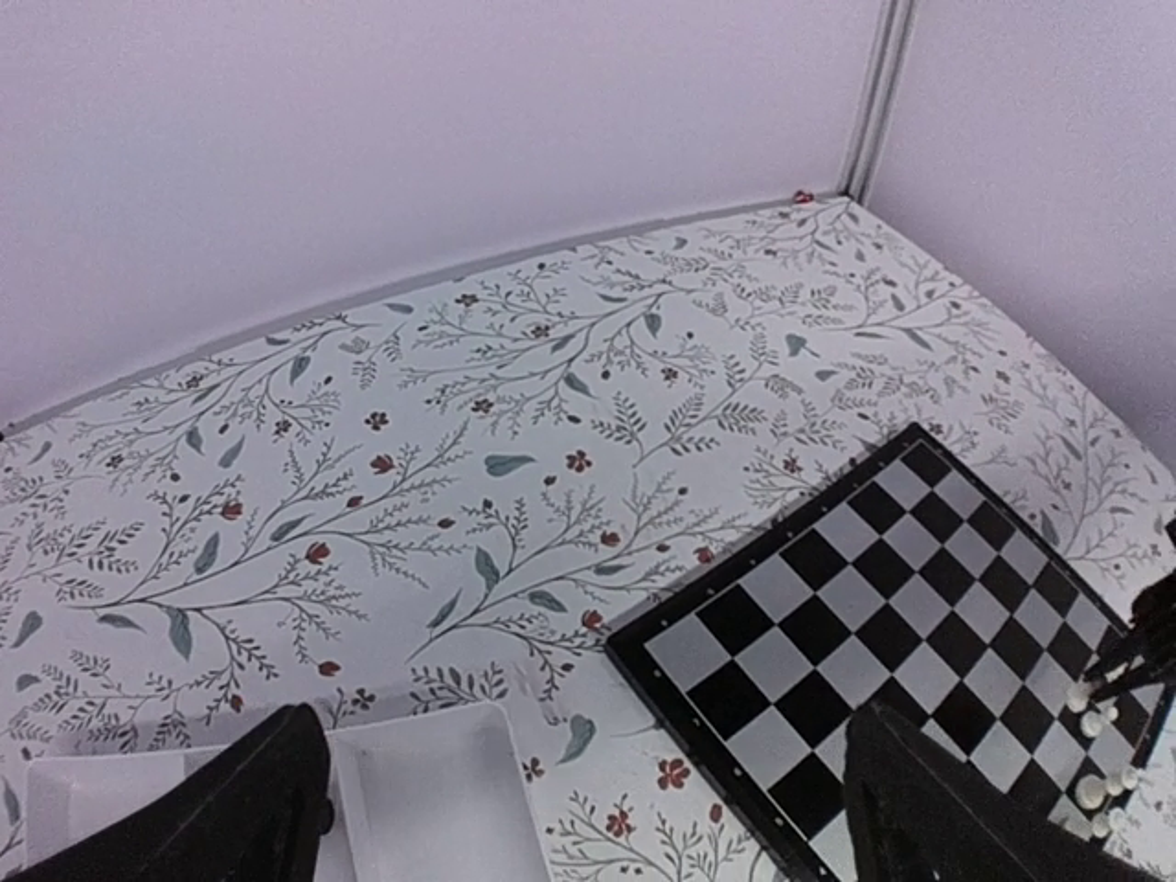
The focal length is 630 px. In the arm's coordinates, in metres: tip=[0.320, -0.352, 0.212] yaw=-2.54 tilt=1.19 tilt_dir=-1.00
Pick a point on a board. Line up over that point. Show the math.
Board: pixel (904, 592)
Where the gripper would land: (556, 848)
Error right in the image ≈ 0.196 m
Error up in the image ≈ 0.124 m
Image right, in the arm's axes = (cos(yaw), sin(yaw)) = (cos(-2.54), sin(-2.54)) = (-0.824, -0.566)
Image up, in the arm's axes = (-sin(yaw), cos(yaw)) = (0.566, -0.824)
Move = error right × image right + error up × image up = 0.196 × (-0.824, -0.566) + 0.124 × (0.566, -0.824) = (-0.091, -0.213) m
Target = tip + move = (0.320, -0.352) + (-0.091, -0.213) = (0.229, -0.565) m
Distance to move = √((-0.091)² + (-0.213)²) = 0.232 m
Lined up before the move (within 0.02 m)? 0.232 ≥ 0.02, so no
